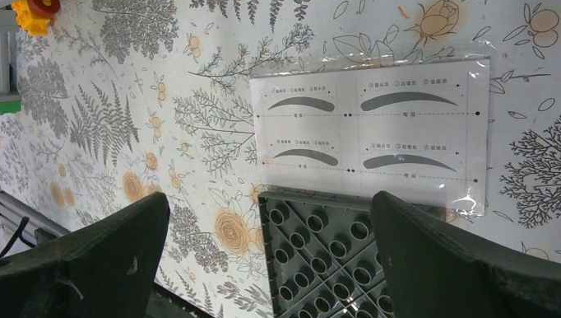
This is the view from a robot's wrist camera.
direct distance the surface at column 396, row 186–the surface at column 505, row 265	5.9 inches
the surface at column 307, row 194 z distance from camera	10.1 inches
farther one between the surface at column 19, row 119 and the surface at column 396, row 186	The surface at column 19, row 119
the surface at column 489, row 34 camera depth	6.8 inches
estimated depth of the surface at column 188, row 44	11.3 inches
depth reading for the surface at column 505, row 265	2.8 inches
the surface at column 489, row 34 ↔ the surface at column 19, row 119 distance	24.5 inches
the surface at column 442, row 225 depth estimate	4.0 inches
